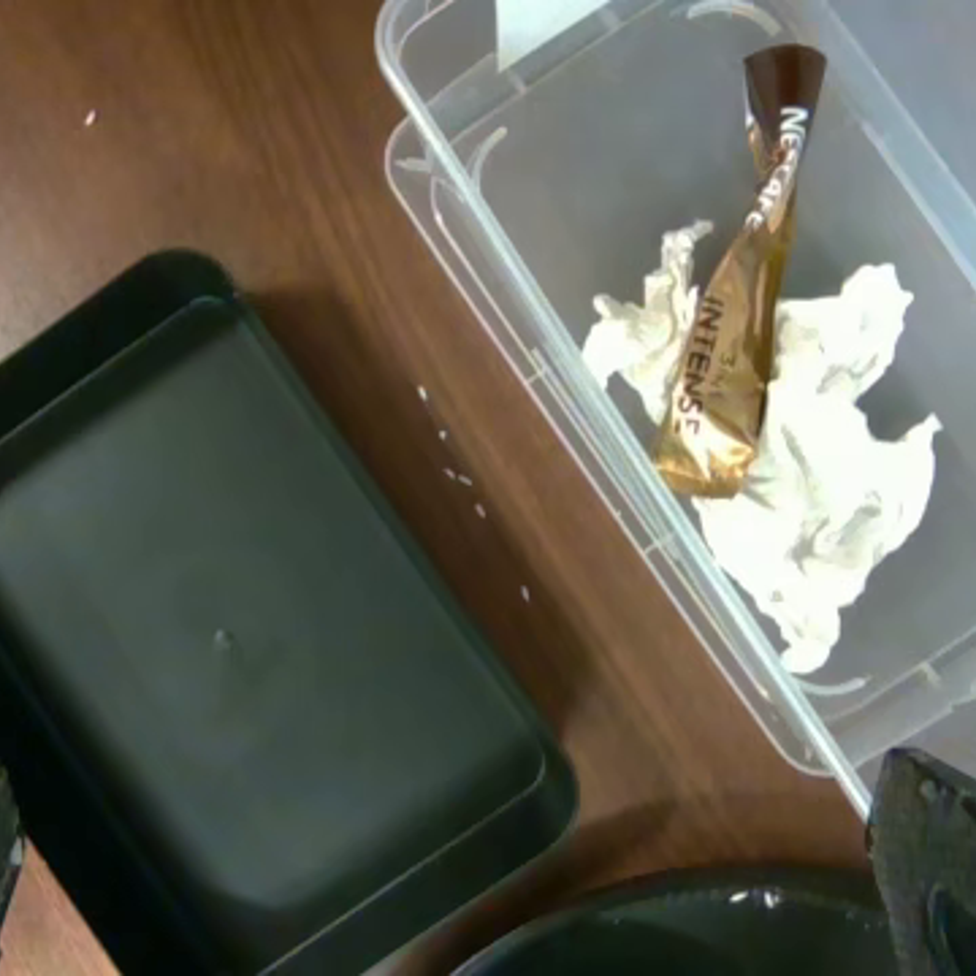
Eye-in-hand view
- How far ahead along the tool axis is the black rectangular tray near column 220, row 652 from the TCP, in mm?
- Roughly 231 millimeters.
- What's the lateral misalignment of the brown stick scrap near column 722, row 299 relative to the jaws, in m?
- 0.10 meters to the right to line up with the brown stick scrap near column 722, row 299.
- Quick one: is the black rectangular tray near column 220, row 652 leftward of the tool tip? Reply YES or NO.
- YES
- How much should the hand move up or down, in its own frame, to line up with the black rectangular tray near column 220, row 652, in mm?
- The TCP, moving up or down in the gripper's own frame to center on the black rectangular tray near column 220, row 652, needs to go 152 millimeters down.
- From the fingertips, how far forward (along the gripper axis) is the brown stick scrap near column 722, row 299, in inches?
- 10 inches ahead.
